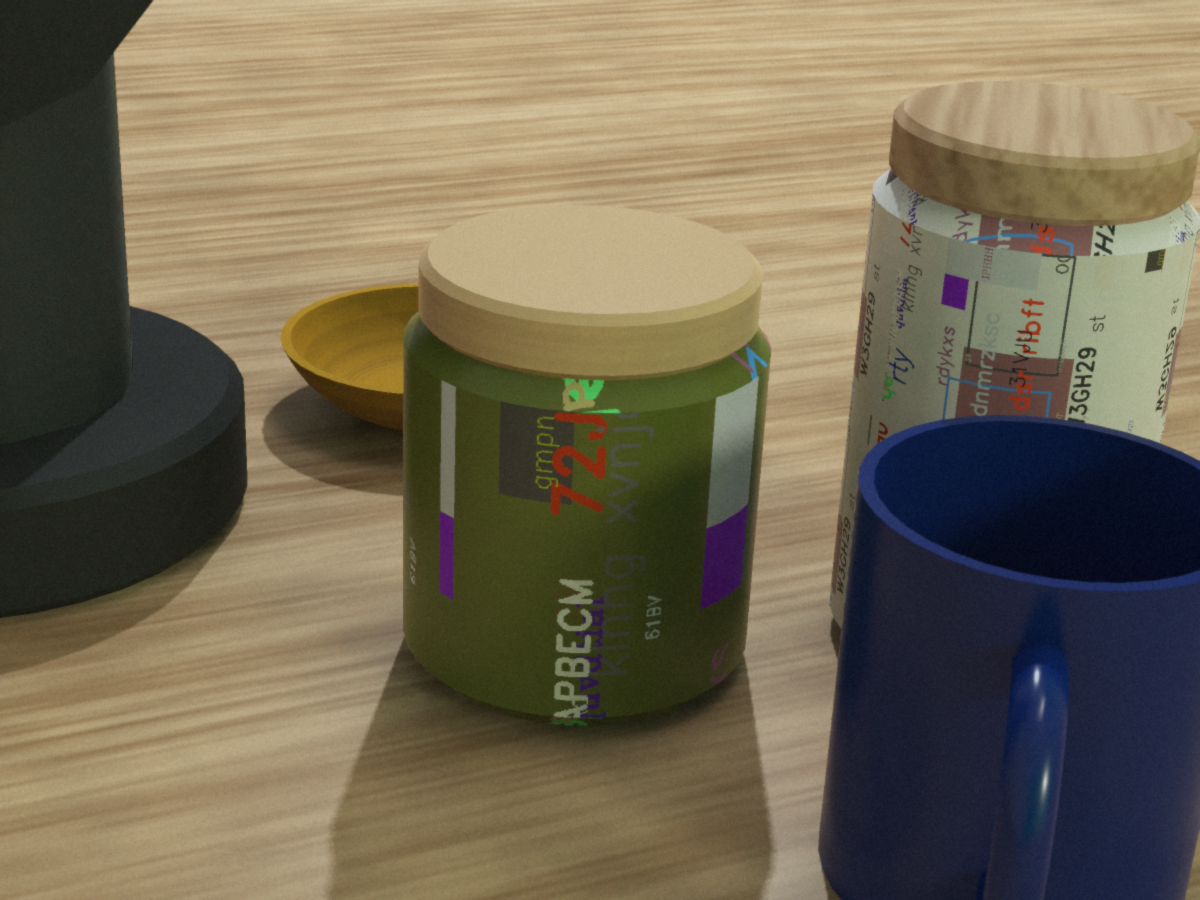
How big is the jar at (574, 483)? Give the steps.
True size ≈ 12.3 cm
Opposite edges: (554, 723), (599, 206)
Size in the image = sqrt((599 - 554)^2 + (723 - 206)^2) = 519 px
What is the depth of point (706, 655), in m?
0.447
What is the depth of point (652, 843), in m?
0.408
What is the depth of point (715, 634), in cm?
44.7
